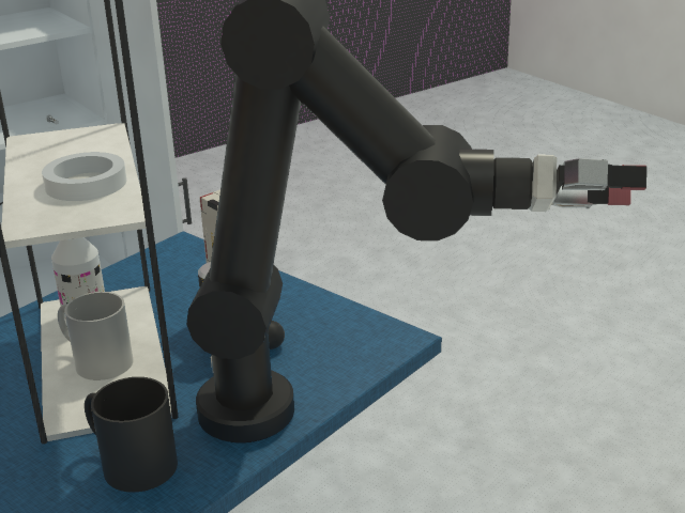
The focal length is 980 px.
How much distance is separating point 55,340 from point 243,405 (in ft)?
1.240

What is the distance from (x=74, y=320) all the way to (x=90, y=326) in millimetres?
24

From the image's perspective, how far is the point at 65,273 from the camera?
1456mm

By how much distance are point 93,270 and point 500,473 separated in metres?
1.163

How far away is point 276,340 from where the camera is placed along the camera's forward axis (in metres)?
1.435

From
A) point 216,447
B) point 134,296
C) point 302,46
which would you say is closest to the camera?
point 302,46

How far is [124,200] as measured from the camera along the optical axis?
123.3cm

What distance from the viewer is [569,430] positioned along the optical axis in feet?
7.777

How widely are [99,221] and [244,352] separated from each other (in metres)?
0.237

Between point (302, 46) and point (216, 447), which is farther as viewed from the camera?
point (216, 447)

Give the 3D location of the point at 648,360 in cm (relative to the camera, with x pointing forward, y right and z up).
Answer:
(261.9, 81.7, -27.9)

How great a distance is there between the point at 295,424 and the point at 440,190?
0.412 metres

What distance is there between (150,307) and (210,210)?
0.696 ft

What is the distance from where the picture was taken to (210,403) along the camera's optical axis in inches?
50.58

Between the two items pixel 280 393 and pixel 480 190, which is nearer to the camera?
pixel 480 190

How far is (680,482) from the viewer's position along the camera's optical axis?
219.7cm

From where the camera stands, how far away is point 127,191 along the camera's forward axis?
1256 mm

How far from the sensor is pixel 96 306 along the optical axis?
1416 mm

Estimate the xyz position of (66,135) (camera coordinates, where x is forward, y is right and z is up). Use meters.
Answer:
(1.442, -0.406, 0.179)

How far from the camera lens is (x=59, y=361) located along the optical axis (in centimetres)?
142.7

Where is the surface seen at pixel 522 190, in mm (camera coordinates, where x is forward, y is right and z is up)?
(1078, 198, 72)

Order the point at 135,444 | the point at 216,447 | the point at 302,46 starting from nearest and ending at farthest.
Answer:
the point at 302,46, the point at 135,444, the point at 216,447
